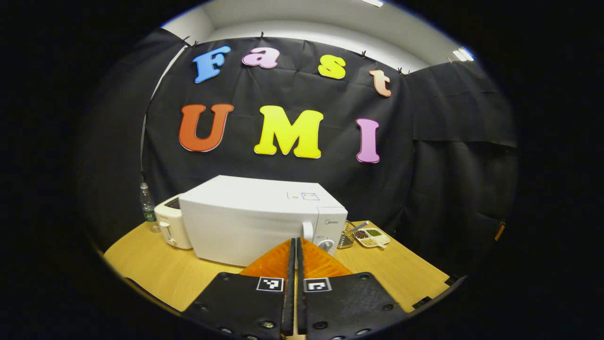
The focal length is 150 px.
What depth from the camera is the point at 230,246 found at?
0.295m

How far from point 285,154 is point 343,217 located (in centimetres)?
50.0

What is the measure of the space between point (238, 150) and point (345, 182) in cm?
57.3

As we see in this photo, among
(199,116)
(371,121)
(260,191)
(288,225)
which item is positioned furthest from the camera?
(371,121)

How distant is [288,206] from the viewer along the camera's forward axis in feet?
1.025

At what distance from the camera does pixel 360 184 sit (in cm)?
78.1

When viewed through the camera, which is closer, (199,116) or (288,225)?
(288,225)

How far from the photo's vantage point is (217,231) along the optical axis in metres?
0.281

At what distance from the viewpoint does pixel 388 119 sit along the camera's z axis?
75.5cm

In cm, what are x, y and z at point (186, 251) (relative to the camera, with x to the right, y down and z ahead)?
(-35.7, 28.5, 30.7)

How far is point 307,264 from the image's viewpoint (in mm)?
98

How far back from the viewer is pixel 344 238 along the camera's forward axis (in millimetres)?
519

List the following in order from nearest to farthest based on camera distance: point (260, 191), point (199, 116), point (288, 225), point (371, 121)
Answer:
point (288, 225)
point (260, 191)
point (199, 116)
point (371, 121)

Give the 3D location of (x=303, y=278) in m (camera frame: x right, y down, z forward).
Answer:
(0.002, 0.077, 0.074)

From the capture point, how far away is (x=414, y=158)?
0.800m

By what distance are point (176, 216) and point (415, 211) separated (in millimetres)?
1194

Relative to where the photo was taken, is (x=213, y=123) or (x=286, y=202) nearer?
(x=286, y=202)

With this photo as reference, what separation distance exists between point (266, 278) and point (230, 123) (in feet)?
2.461

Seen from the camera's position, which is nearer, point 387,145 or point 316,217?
point 316,217

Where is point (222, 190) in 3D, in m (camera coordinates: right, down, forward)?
(-0.203, 0.056, 0.359)

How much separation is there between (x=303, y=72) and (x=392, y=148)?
2.432 feet

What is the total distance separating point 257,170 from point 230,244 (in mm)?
464

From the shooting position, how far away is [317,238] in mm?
313
